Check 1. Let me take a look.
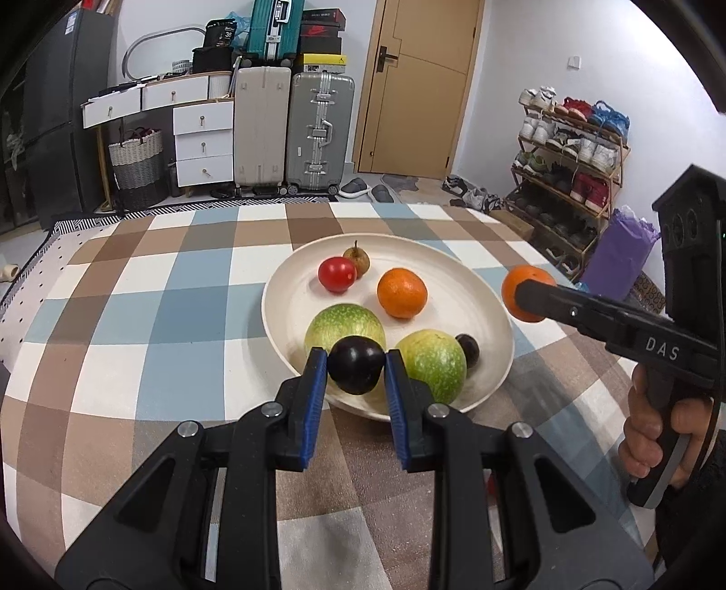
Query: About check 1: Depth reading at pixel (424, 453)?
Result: Approximately 2.6 in.
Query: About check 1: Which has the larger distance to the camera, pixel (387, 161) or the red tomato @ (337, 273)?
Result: Pixel (387, 161).
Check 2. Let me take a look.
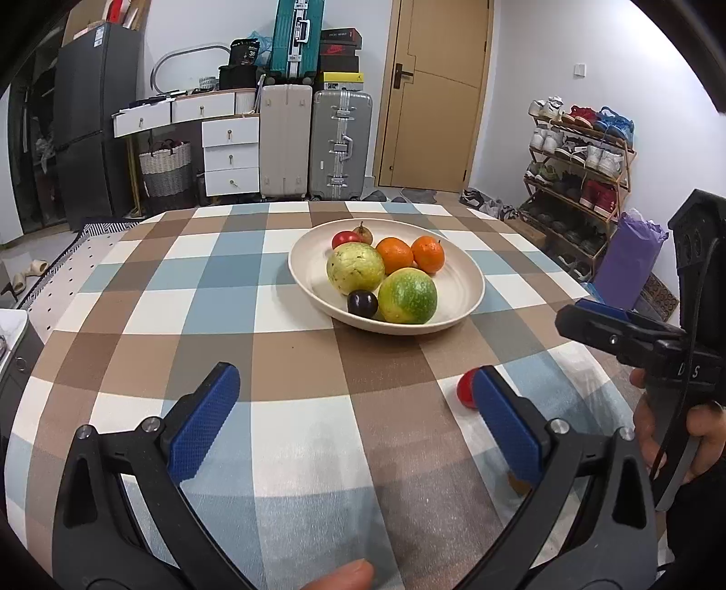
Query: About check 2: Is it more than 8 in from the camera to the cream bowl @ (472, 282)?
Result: Yes.
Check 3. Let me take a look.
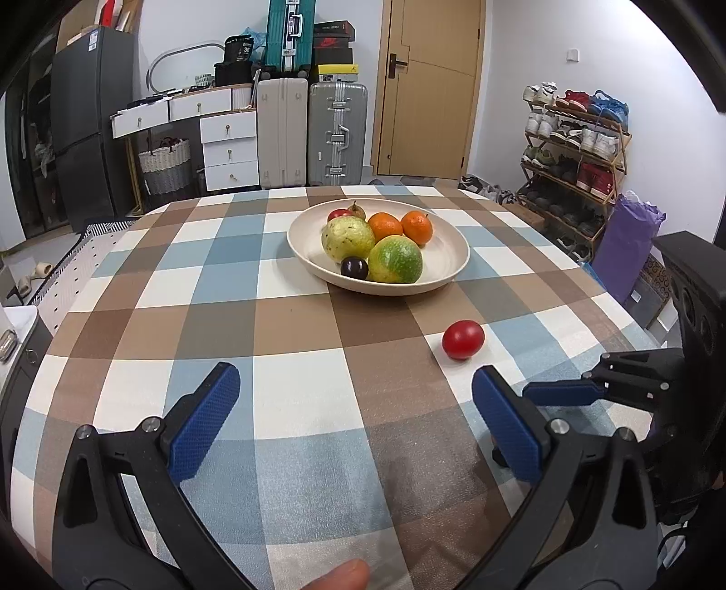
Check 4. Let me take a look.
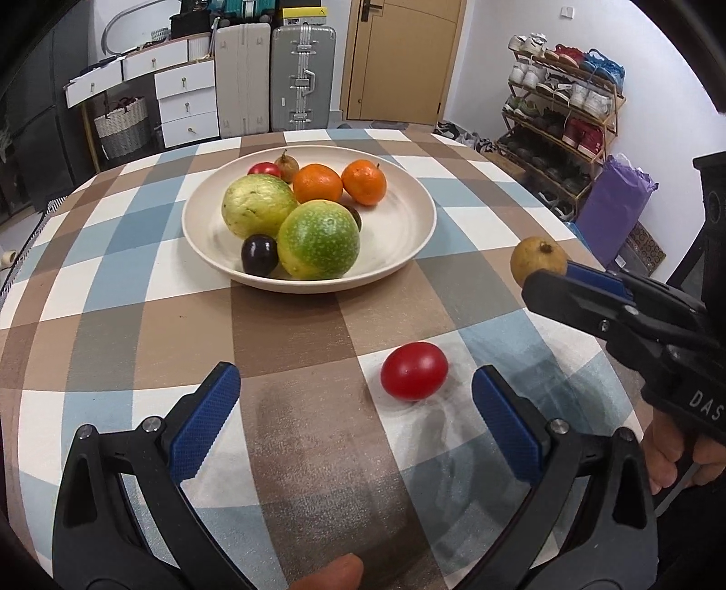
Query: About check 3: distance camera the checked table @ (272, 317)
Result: Approximately 8.7 in.
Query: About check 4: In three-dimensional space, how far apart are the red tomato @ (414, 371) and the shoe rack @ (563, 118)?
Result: Approximately 64.8 in.
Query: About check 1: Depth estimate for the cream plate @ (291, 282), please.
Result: Approximately 9.0 in.
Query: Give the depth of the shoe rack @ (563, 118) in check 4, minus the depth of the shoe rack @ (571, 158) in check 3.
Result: -6.7 in.
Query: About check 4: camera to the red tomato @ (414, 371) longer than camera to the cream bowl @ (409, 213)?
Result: No.
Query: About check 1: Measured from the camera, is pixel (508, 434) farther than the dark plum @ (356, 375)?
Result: No.
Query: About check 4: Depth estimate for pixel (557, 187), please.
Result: Approximately 43.5 in.
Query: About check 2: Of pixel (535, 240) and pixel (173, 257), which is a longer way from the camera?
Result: Pixel (535, 240).
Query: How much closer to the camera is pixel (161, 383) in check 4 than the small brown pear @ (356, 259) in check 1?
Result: 5.2 in.
